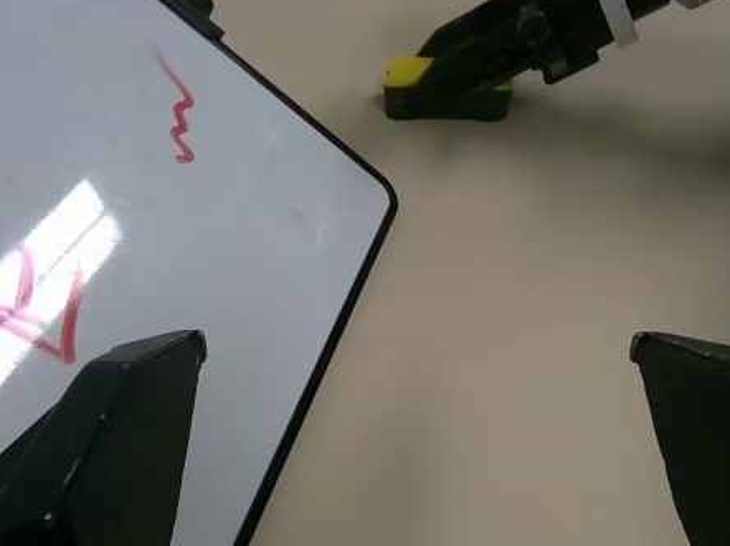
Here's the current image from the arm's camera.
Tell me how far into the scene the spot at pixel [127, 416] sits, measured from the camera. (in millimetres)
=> 72 millimetres
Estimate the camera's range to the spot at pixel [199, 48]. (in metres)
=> 0.266 metres
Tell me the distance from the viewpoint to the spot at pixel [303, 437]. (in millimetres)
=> 214 millimetres
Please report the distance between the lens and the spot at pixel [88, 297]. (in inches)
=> 7.6 inches
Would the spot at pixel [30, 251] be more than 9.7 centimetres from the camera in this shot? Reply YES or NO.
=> YES
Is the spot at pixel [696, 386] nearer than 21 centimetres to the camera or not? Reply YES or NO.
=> YES
